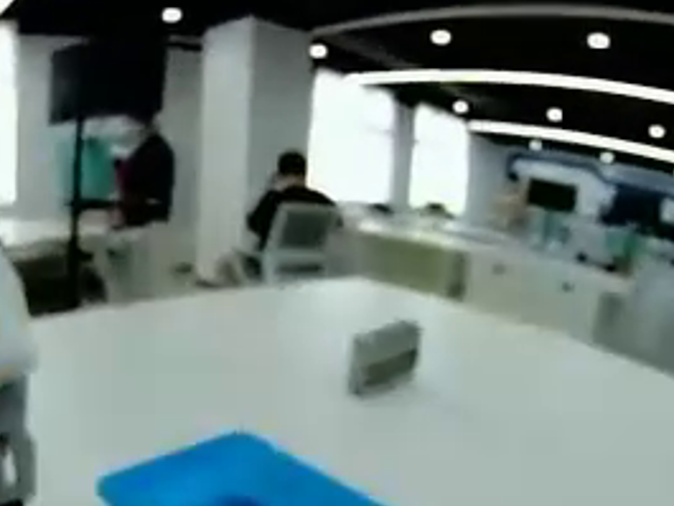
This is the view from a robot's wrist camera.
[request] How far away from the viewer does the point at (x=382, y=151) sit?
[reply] 239.9 in, roughly.
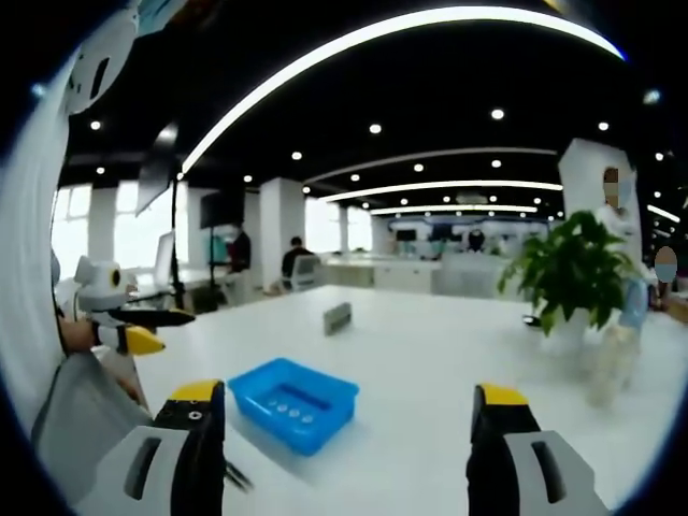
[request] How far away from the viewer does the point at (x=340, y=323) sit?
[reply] 26.1 in, roughly.
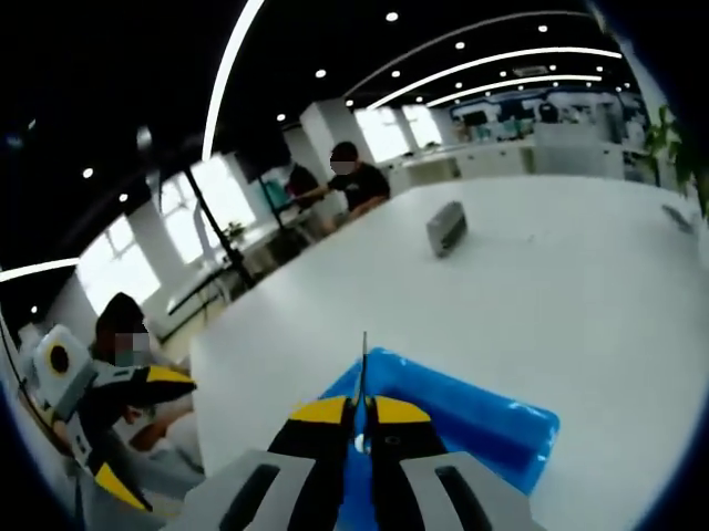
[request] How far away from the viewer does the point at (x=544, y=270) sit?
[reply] 10.1 in, roughly.
